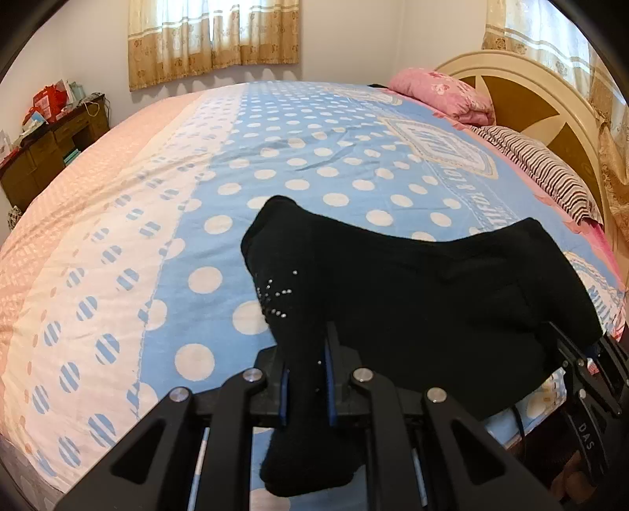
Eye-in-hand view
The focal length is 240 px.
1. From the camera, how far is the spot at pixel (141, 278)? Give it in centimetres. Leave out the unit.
18.6
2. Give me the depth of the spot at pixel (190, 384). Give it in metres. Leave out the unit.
0.138
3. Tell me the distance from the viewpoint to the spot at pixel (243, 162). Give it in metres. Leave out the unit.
0.323
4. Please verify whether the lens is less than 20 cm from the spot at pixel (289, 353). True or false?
True.
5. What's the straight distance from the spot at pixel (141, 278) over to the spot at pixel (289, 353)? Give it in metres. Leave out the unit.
0.179
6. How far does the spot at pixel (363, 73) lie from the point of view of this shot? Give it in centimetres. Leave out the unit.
157.7
